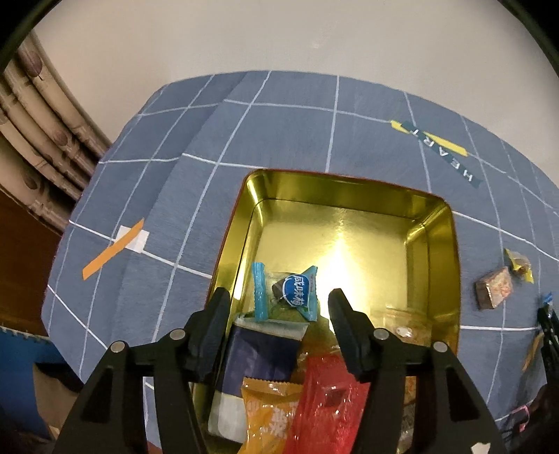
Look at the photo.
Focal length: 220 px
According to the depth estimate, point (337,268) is 0.179 m from the camera.
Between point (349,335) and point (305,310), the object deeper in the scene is point (305,310).
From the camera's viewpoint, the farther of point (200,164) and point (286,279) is point (200,164).
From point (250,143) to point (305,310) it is 0.202 m.
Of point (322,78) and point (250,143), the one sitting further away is point (322,78).
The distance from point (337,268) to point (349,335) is 0.103 m.
